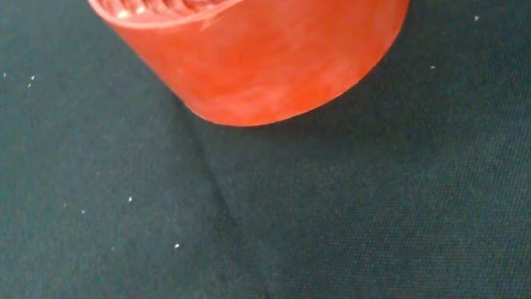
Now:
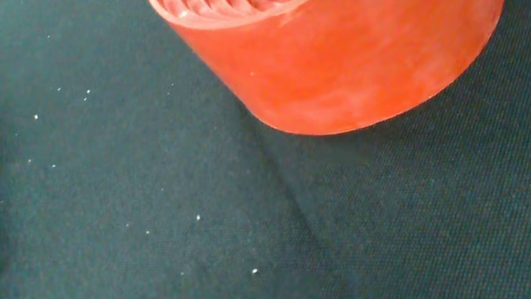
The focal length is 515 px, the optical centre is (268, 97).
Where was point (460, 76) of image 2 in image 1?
[363, 78]
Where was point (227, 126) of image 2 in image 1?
[163, 116]
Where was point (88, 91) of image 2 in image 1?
[32, 78]
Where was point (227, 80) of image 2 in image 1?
[160, 74]
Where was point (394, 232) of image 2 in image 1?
[297, 212]
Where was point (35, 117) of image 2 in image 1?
out of view
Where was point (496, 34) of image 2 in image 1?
[396, 43]
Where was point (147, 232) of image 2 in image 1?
[83, 212]
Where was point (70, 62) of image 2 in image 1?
[17, 48]
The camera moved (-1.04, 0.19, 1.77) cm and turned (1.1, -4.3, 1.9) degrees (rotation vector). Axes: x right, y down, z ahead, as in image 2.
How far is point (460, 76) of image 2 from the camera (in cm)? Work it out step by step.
In image 1: (363, 78)
Lens distortion: small
With the camera's turn undone = (363, 78) rotated by (-1.1, 4.3, -1.9) degrees = (403, 84)
Parallax in x = 403 - 460 = -57 px
Pixels from centre = 403 - 268 = 135 px
Depth = (focal length * move right - pixels from centre * move ahead) / parallax = (515 * (-1.04) - 135 * 1.77) / (-57) = (-535.6 - 238.95) / (-57) = -774.55 / (-57) = 13.6 cm
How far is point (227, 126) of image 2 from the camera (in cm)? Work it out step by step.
In image 1: (163, 116)
Lens distortion: small
With the camera's turn undone = (163, 116) rotated by (-1.1, 4.3, -1.9) degrees = (203, 128)
Parallax in x = 203 - 227 = -24 px
Pixels from centre = 203 - 268 = -65 px
Depth = (focal length * move right - pixels from centre * move ahead) / parallax = (515 * (-1.04) - (-65) * 1.77) / (-24) = (-535.6 - (-115.05)) / (-24) = -420.55 / (-24) = 17.5 cm
